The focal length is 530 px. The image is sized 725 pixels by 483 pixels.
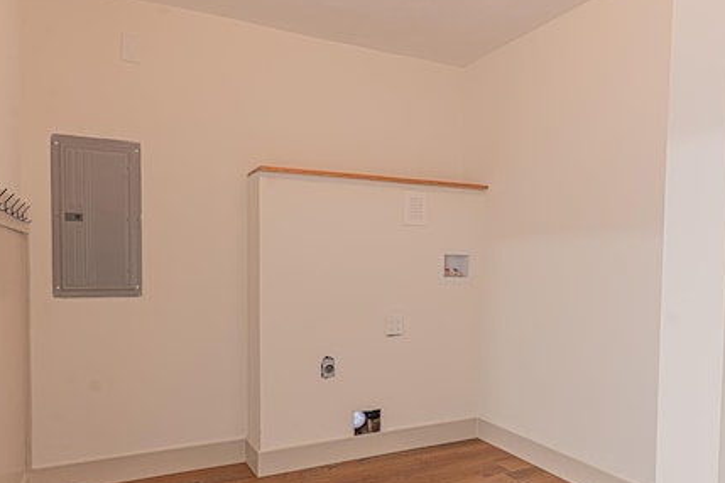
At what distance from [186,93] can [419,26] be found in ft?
4.75

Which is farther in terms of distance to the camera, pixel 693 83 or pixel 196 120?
pixel 196 120

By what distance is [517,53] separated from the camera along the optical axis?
3.44 metres

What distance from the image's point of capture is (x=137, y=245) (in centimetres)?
299

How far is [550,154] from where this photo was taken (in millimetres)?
3122

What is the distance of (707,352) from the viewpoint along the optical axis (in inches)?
59.1

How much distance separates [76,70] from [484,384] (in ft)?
10.1

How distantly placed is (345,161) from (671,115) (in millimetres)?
2194

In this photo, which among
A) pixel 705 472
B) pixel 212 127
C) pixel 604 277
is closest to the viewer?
pixel 705 472

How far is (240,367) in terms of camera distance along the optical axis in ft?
10.5

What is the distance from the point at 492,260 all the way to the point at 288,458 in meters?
1.81

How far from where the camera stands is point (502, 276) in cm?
343

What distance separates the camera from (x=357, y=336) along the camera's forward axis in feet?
10.5

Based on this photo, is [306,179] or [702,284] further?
[306,179]

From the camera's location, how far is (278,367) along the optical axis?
2993 millimetres

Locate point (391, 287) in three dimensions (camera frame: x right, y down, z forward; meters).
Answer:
(0.19, 0.30, 3.31)

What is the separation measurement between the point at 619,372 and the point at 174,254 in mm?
2513

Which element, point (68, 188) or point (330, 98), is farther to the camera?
point (330, 98)

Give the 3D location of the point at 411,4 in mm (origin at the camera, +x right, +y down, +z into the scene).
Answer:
(279, -1312, 3049)

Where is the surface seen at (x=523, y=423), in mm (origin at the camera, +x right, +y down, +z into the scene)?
(1010, 1143, 3185)

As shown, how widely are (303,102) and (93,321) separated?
5.90ft

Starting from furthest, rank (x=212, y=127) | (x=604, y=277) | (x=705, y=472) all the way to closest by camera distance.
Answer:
(x=212, y=127)
(x=604, y=277)
(x=705, y=472)

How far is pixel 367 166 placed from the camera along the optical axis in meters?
3.62
